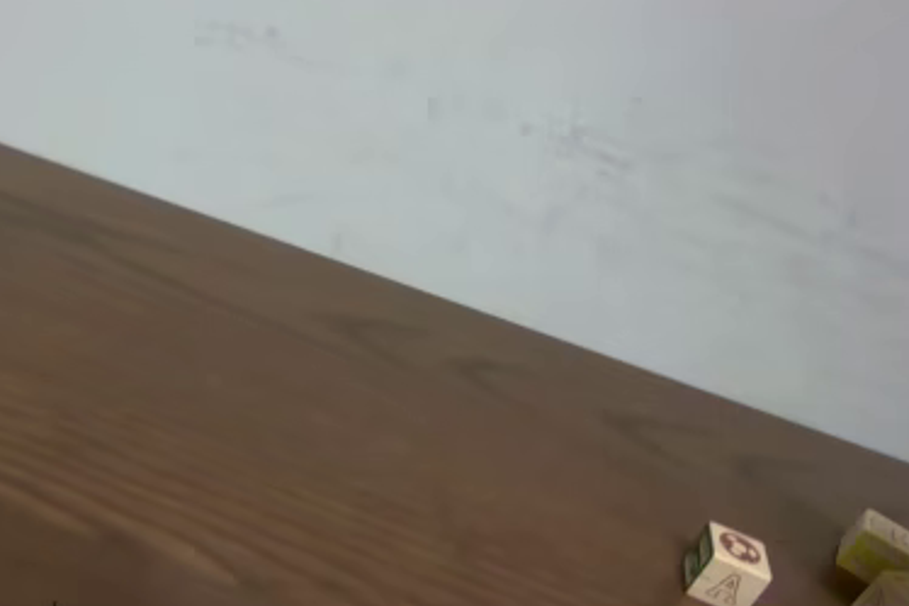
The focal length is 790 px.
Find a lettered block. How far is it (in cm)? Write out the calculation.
Location: (725, 560)
Opposite edges: (711, 605), (742, 533)
Apparent size = √((742 - 711)² + (605 - 533)²) = 78 px
Actual size ≈ 3.9 cm
Depth = focal length × actual size / apparent size = 790 × 3.9 / 78 = 39.5 cm
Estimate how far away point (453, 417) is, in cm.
47.4
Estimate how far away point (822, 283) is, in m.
0.563
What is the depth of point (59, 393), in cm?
38.4
